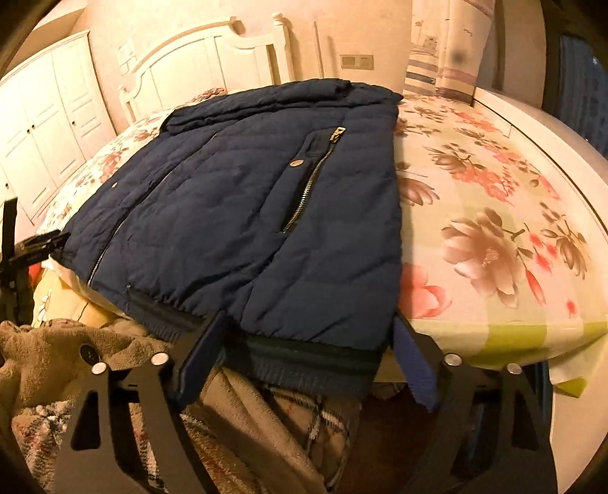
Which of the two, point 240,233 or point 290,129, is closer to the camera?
point 240,233

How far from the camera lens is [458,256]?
0.447 feet

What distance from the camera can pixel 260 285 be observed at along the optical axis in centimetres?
12.6

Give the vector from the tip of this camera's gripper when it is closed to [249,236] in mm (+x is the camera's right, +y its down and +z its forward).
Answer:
(-38, -46, 19)

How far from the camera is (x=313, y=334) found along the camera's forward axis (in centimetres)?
10.9

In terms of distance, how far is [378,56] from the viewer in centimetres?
85.0

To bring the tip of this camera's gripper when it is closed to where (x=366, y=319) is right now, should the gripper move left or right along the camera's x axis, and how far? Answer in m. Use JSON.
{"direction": "right", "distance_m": 0.028}

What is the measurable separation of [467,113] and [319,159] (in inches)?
17.71

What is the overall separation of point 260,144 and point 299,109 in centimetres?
13.9

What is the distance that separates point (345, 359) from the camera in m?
0.10

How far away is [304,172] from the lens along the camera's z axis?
0.645 feet

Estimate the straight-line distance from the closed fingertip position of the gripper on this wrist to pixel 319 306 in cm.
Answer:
1.8

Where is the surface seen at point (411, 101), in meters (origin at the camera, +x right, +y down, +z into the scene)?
(0.243, -0.345, 0.417)

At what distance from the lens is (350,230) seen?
0.14 meters

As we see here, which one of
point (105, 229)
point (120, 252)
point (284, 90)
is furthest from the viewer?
point (284, 90)

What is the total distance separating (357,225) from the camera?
142 millimetres

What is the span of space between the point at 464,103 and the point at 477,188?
0.47m

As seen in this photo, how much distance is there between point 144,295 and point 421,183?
0.25 meters

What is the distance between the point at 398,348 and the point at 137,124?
856 mm

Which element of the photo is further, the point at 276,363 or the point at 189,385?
the point at 276,363

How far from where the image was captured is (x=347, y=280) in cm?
12.1

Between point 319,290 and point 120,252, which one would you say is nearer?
point 319,290

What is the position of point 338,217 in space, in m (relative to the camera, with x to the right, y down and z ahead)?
(0.021, -0.022, 0.150)

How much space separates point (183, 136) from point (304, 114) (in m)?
0.23

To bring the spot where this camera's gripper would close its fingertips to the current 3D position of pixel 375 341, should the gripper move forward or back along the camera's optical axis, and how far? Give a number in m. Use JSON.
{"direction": "back", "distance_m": 0.027}

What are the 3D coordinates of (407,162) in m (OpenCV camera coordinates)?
(0.109, -0.095, 0.220)

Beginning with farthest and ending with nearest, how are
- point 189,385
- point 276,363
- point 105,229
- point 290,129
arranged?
point 290,129
point 105,229
point 276,363
point 189,385
